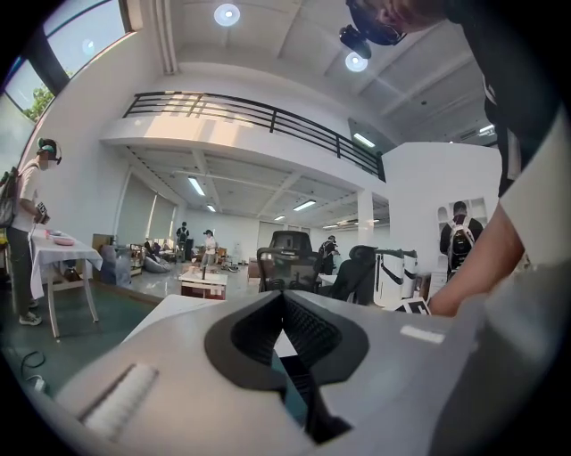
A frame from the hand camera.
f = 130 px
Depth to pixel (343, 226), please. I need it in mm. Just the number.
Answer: 5117
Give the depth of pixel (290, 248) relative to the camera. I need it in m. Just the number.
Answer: 0.982
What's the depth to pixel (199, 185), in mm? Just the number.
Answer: 3054
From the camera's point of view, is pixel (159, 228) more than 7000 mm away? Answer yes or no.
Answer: no
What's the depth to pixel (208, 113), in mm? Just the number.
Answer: 1848
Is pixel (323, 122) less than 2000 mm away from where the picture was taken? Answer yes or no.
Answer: no
